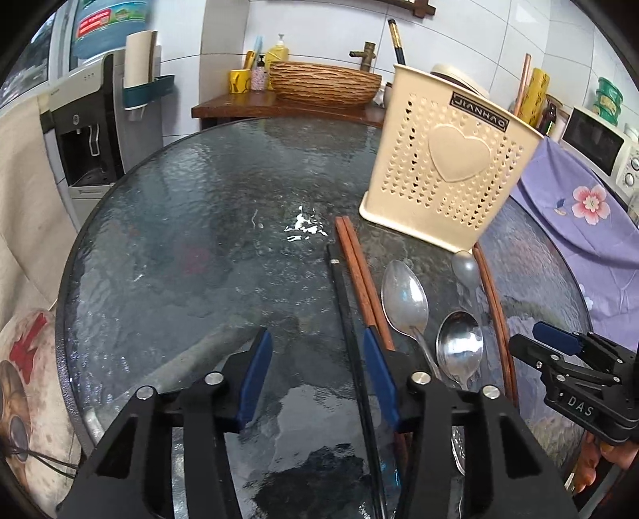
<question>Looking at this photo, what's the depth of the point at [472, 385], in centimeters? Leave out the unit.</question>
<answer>13.7</answer>
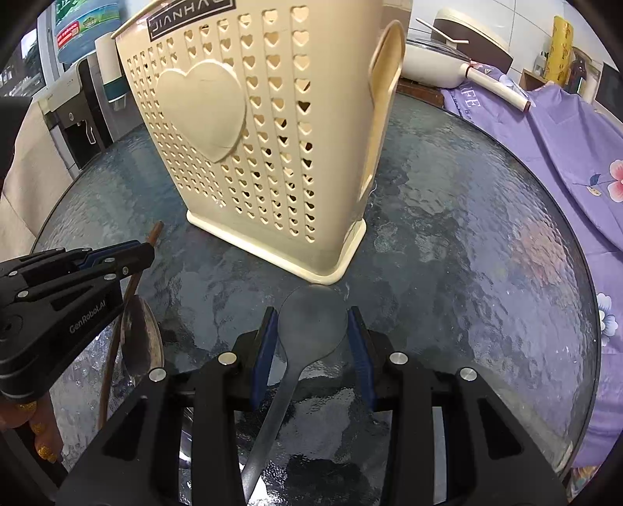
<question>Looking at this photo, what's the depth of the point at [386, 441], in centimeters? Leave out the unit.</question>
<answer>8.9</answer>
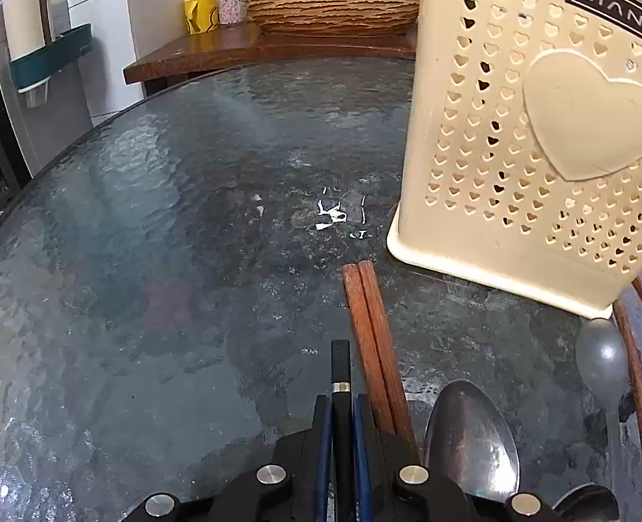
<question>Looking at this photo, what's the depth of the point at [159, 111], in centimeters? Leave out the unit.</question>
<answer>35.3</answer>
